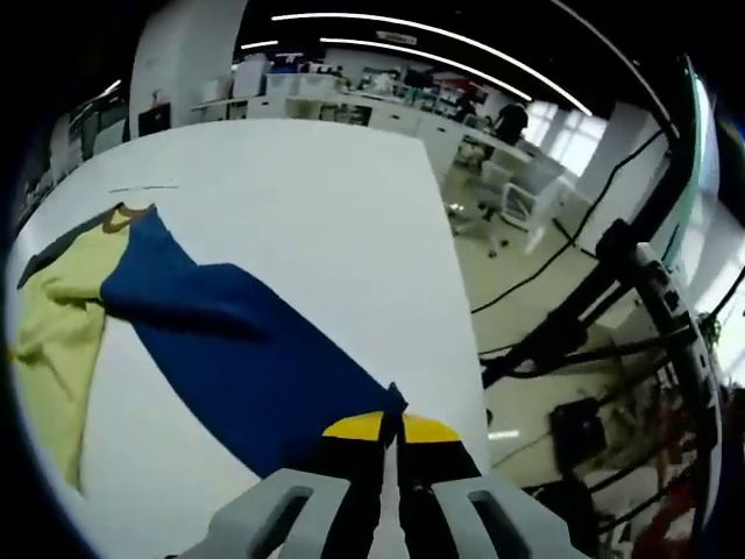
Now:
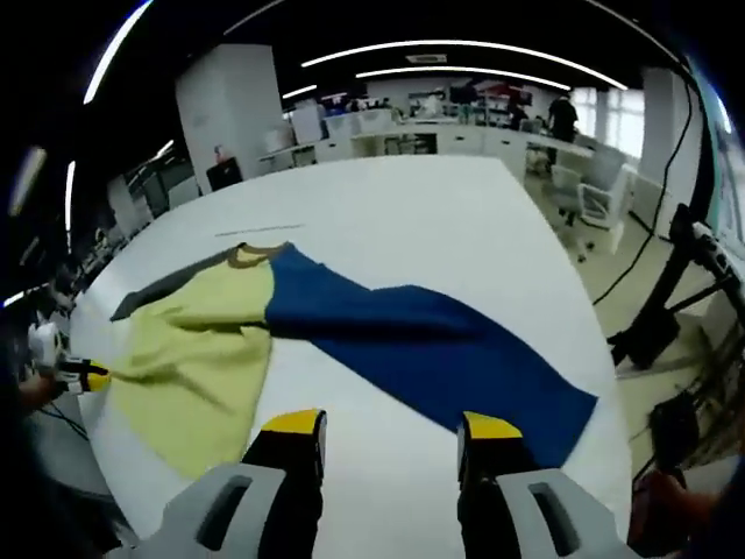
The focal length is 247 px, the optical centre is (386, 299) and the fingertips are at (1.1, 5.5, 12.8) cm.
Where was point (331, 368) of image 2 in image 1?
[140, 357]
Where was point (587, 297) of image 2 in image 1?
[467, 305]
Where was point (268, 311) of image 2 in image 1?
[103, 286]
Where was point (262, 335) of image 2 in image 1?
[98, 314]
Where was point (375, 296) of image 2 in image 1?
[191, 275]
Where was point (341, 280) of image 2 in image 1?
[178, 252]
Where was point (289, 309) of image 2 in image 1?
[120, 285]
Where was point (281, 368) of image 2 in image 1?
[106, 353]
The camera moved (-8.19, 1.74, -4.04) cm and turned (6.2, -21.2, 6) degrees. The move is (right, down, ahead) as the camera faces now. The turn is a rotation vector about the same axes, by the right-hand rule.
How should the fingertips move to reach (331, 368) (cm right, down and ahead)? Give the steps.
In image 1: (140, 357)
Lens distortion: too large to triangulate
Depth by eye ≈ 20.8 cm
Right of the camera ≈ -4.8 cm
Down from the camera ≈ 6.1 cm
Offset = (right, down, depth) - fingertips = (-4.8, 6.1, 20.8) - (1.1, 5.5, 12.8) = (-5.9, 0.6, 8.0) cm
Is that point where the fingertips would close? no
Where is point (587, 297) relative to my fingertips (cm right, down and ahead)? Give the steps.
In image 1: (467, 305)
Lens distortion: significant, but it mostly cancels in the depth
Without the rotation = (467, 305) rotated by (-6.2, 21.2, -6) degrees = (592, 321)
Parallax in y = 321 - 297 = 24 px
Pixels from centre = 321 - 299 = 22 px
Depth = (focal length · move down - pixels from centre · move ahead) / parallax = (247 · 1.74 - 22 · (-4.04)) / 24 = (429.78 - (-88.88)) / 24 = 518.66 / 24 = 21.6 cm
Right of the camera ≈ 23.2 cm
Down from the camera ≈ -0.3 cm
Offset = (right, down, depth) - fingertips = (23.2, -0.3, 21.6) - (1.1, 5.5, 12.8) = (22.1, -5.8, 8.8) cm
Is that point where the fingertips would close? no
